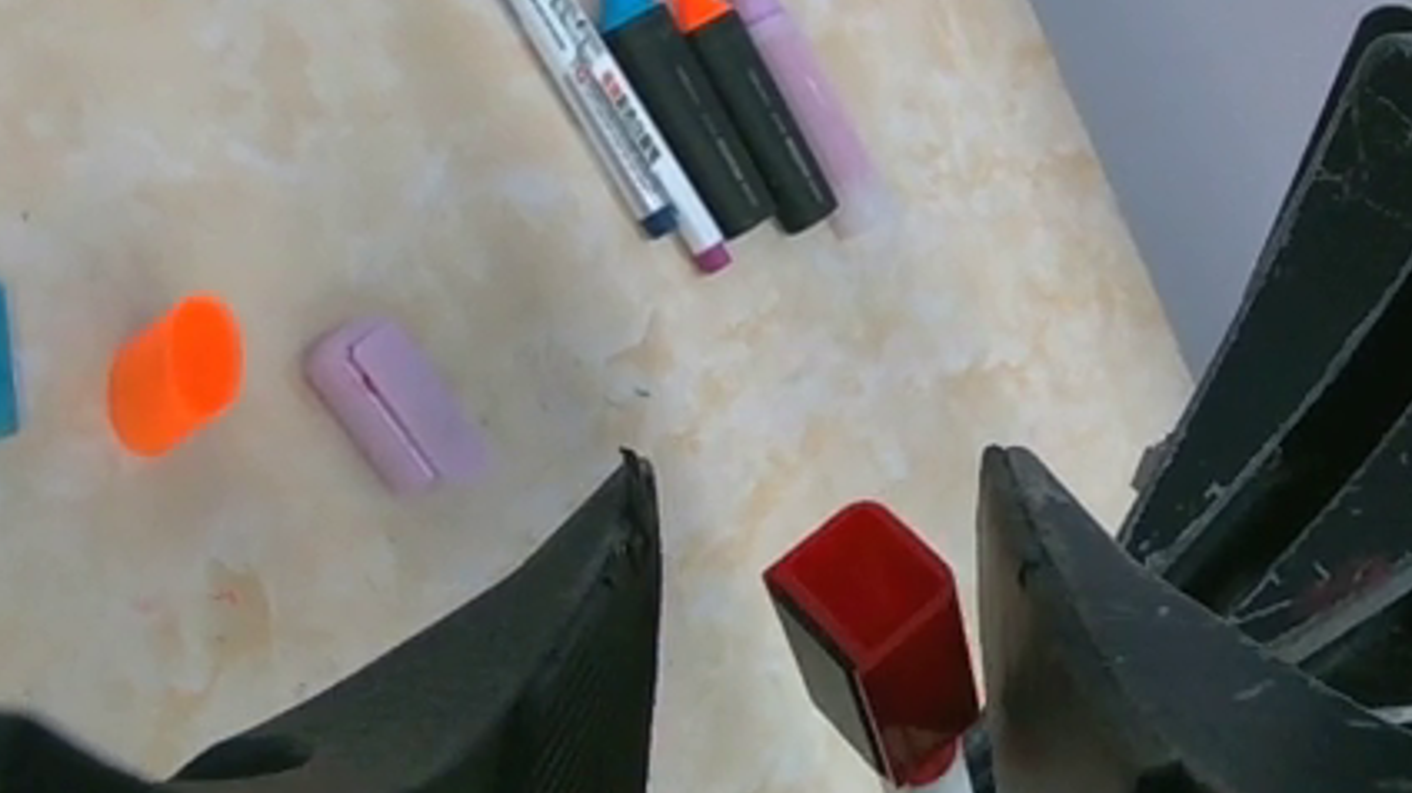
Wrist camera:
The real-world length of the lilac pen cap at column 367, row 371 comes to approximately 43 millimeters.
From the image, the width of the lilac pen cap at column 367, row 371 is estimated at 25 millimeters.
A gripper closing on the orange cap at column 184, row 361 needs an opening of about 22 millimeters.
